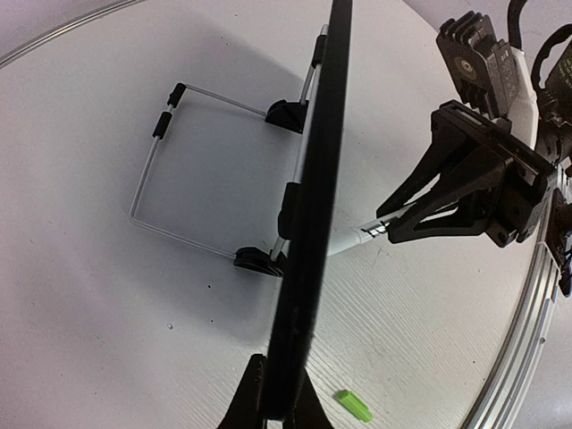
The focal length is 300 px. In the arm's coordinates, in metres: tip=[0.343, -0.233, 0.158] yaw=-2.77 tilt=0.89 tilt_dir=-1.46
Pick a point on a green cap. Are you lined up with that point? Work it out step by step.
Green cap: at (346, 398)
Where the gripper would land, going straight down: (221, 343)
Gap right in the image: about 0.113 m
Gap up in the image: about -0.055 m
Image right, in the arm's axes = (cos(yaw), sin(yaw)) = (cos(-2.77), sin(-2.77)) = (-0.932, -0.363)
Image up, in the arm's axes = (-sin(yaw), cos(yaw)) = (0.363, -0.932)
Move = gap right * image right + gap up * image up = 0.113 * (-0.932, -0.363) + (-0.055) * (0.363, -0.932) = (-0.125, 0.010) m
New position = tip + move = (0.343, -0.233) + (-0.125, 0.010) = (0.218, -0.223) m
Distance to move = sqrt((-0.125)^2 + 0.010^2) = 0.125 m
Lined up (within 0.02 m)? 0.125 >= 0.02, so no
